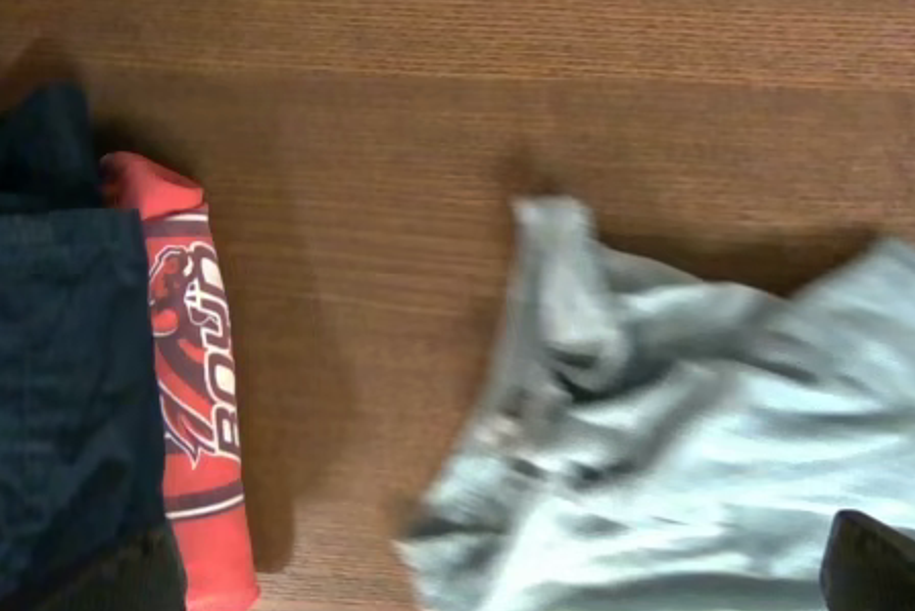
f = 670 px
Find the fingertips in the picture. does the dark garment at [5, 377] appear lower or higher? higher
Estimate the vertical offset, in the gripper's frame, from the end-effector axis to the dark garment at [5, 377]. 2.2 inches down
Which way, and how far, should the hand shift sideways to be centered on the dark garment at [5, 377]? 7.3 inches to the left
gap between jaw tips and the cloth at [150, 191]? approximately 9.5 inches
